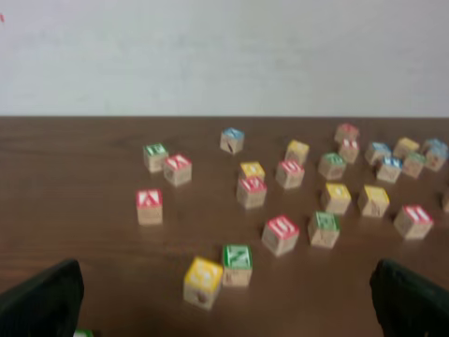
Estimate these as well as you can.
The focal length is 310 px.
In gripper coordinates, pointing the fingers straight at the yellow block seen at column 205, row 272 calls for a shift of 19 mm left and 150 mm down.
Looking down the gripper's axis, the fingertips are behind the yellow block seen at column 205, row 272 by 151 mm.
